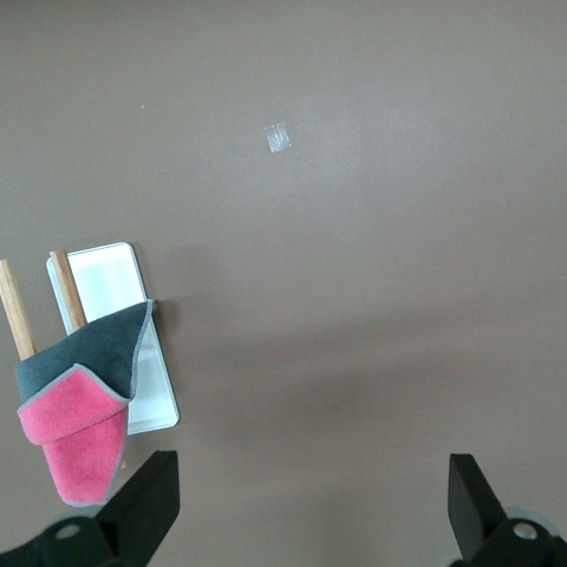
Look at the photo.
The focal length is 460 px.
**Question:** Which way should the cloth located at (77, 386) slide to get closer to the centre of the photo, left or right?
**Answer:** right

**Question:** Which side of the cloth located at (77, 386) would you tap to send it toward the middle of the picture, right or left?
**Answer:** left

